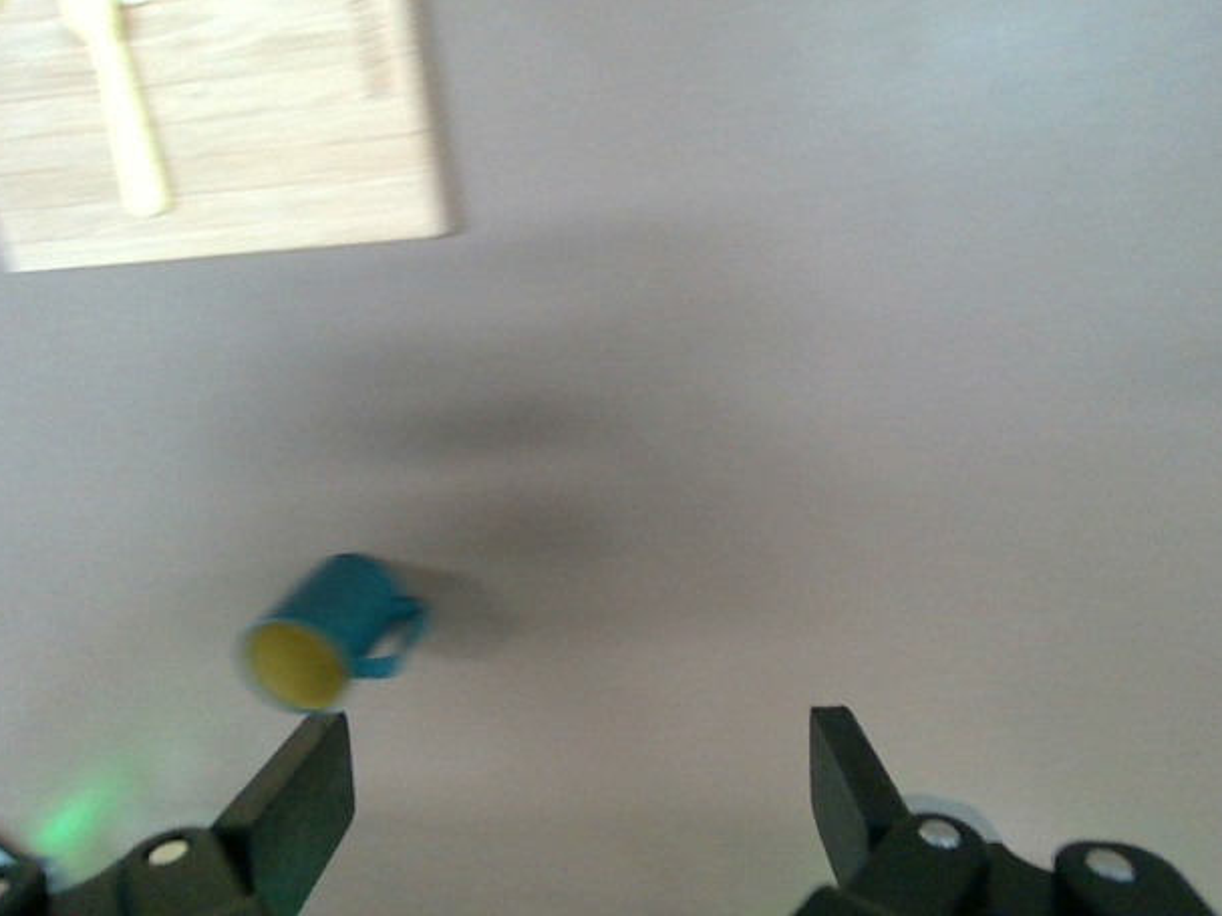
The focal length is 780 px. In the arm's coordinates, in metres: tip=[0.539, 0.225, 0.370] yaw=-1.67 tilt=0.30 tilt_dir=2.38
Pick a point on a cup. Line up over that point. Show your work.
Cup: at (313, 645)
Where the gripper would land: (721, 330)
Gap right in the picture ≈ -0.270 m
Gap up in the picture ≈ -0.210 m
Picture right, in the arm's axes = (cos(yaw), sin(yaw)) = (cos(-1.67), sin(-1.67)) = (-0.099, -0.995)
Picture up, in the arm's axes = (-sin(yaw), cos(yaw)) = (0.995, -0.099)
Move = gap right * picture right + gap up * picture up = -0.270 * (-0.099, -0.995) + (-0.210) * (0.995, -0.099) = (-0.182, 0.289) m
Goal = tip + move = (0.539, 0.225) + (-0.182, 0.289) = (0.357, 0.514) m
Distance to move = sqrt((-0.182)^2 + 0.289^2) = 0.342 m
Lined up already (within 0.02 m)? 0.342 >= 0.02, so no
